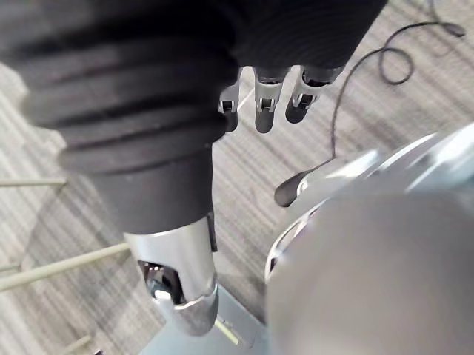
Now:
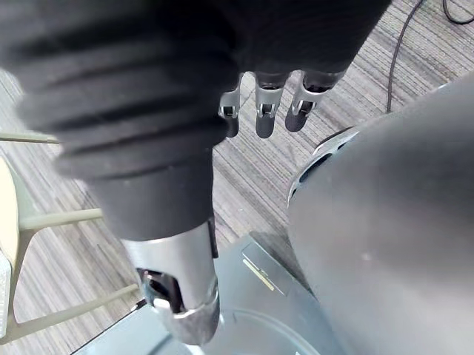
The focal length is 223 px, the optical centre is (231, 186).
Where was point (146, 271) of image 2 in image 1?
on the gripper
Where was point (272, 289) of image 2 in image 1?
[237, 342]
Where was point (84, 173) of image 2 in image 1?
on the gripper
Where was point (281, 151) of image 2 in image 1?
[244, 193]
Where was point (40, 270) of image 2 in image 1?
out of view
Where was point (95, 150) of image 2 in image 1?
on the gripper
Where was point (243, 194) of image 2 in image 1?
hidden
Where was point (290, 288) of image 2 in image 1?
[255, 336]
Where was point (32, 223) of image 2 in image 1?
out of view
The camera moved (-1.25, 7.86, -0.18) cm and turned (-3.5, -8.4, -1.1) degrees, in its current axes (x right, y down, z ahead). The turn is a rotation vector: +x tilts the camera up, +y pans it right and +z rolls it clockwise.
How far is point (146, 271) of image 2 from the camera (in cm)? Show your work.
Match in image 1: it moves with the camera, so can't triangulate
Depth: about 6.8 cm
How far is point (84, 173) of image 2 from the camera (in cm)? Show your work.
Match in image 1: it moves with the camera, so can't triangulate
Depth: about 5.3 cm
